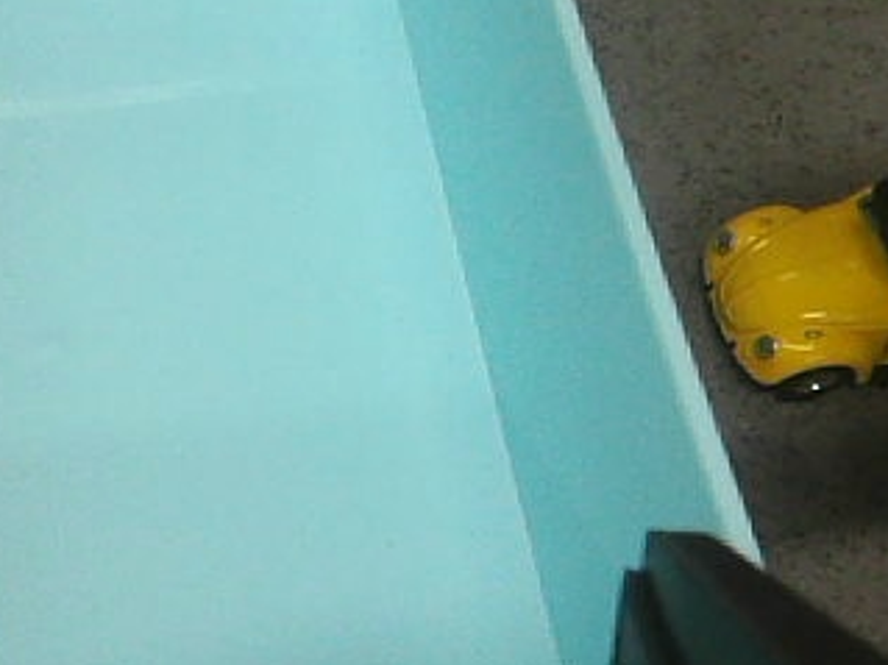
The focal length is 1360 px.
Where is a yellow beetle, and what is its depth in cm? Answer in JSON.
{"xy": [814, 307], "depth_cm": 32.5}
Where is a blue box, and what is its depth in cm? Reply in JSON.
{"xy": [29, 132], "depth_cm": 37.7}
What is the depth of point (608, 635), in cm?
27.5
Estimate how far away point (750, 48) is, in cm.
40.0
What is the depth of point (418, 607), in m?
0.31
